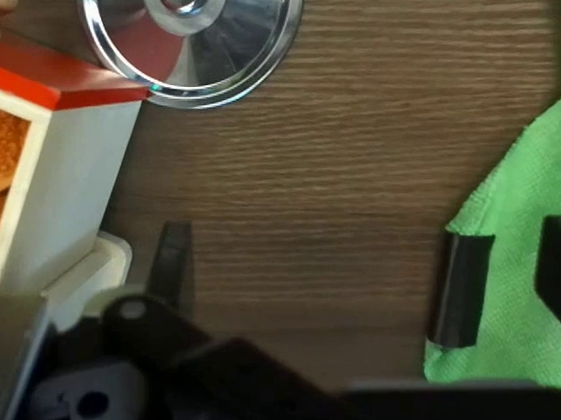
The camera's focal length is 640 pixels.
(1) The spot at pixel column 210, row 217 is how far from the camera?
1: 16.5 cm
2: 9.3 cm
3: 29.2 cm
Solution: 3
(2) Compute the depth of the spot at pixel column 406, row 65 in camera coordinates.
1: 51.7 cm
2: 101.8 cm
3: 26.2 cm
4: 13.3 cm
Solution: 3
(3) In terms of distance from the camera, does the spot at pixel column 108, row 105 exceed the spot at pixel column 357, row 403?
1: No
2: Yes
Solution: 2
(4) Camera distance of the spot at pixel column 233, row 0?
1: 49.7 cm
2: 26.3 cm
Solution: 2
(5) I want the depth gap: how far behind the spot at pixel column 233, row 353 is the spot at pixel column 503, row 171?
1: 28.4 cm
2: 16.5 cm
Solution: 2
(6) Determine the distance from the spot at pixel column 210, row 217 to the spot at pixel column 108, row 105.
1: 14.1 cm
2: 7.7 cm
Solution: 2
